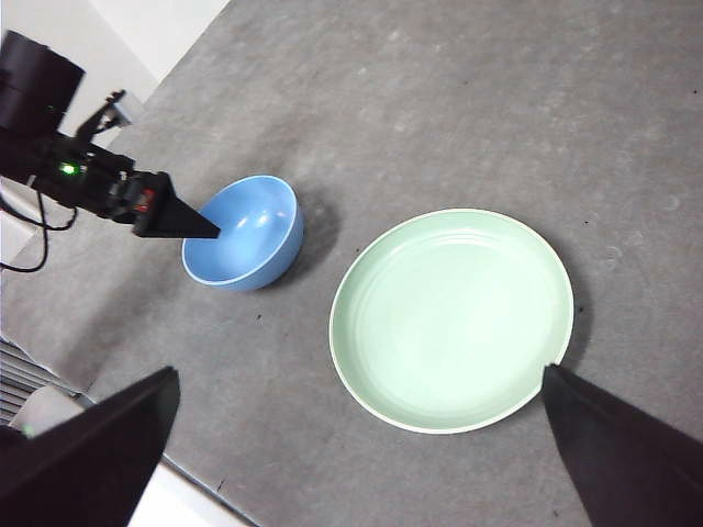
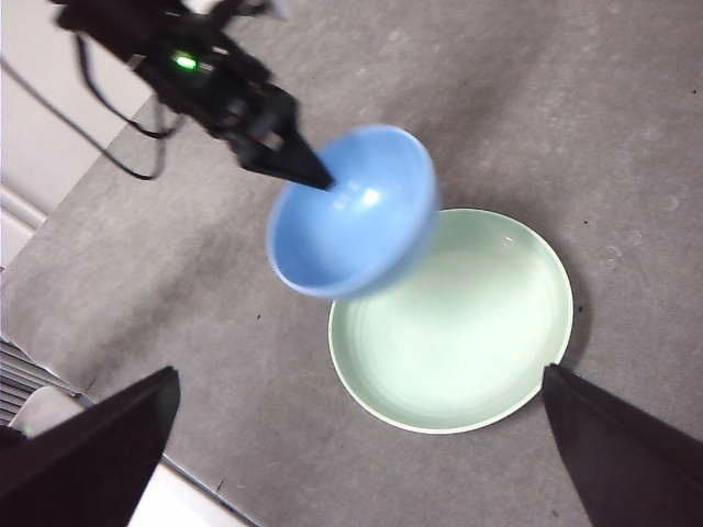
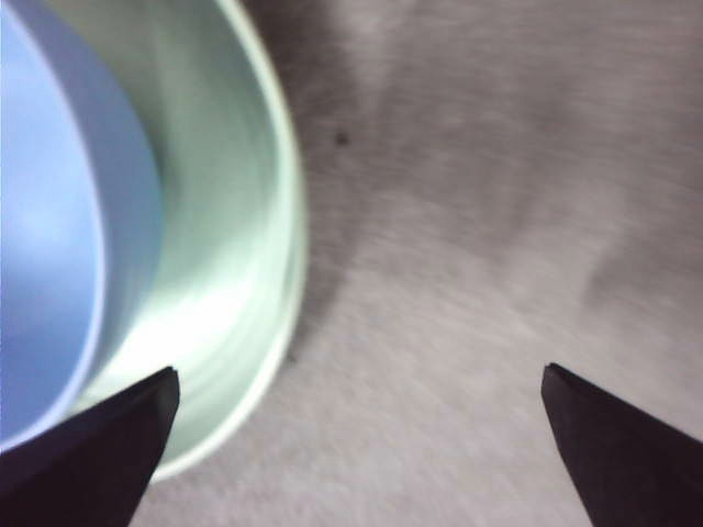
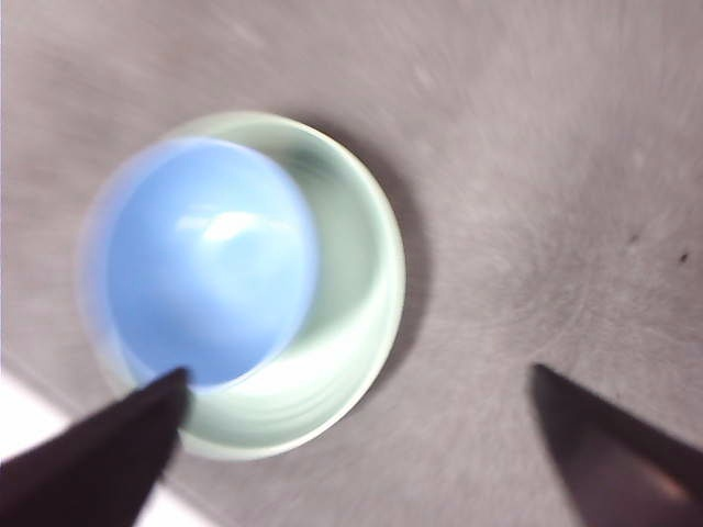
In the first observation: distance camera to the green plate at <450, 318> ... 41.6 centimeters.
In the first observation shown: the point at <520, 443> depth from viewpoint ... 35.1 centimeters.
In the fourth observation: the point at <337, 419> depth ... 28.8 centimeters.
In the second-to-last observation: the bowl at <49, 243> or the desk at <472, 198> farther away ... The bowl.
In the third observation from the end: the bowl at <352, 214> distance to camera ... 41.6 centimeters.
